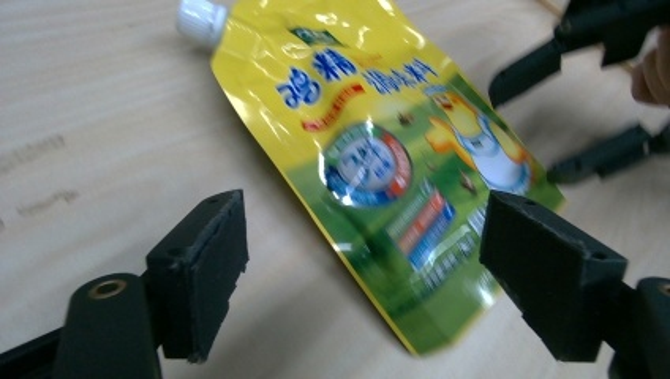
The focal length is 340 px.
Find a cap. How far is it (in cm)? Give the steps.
Position in the image: (201, 18)
Endpoints: (178, 15), (221, 28)
Size in pixels = √((221 − 178)² + (28 − 15)²) = 45 px
Real size ≈ 2.1 cm
Distance from the camera = focal length × real size ÷ size in pixels = 340 × 2.1 ÷ 45 = 15.9 cm
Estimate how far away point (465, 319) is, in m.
0.143
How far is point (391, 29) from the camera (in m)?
0.230
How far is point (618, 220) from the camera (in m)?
0.217
